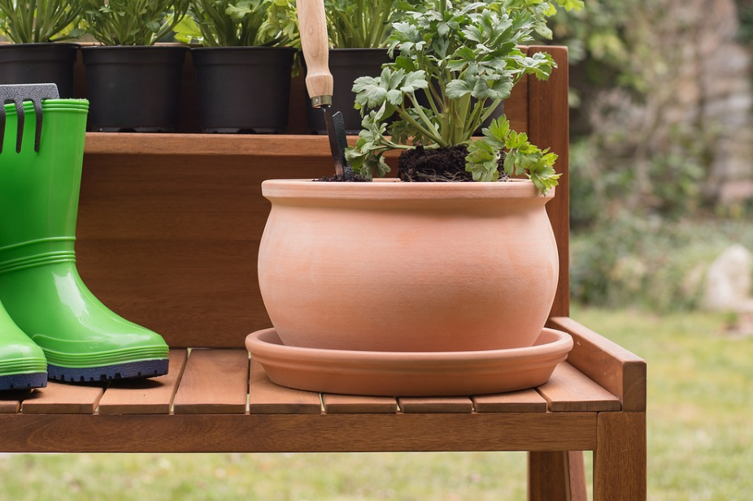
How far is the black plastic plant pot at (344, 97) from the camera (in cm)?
291.8
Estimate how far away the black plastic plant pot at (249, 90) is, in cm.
291.8
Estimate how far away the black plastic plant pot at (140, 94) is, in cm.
291.8
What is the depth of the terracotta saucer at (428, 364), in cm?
274.3
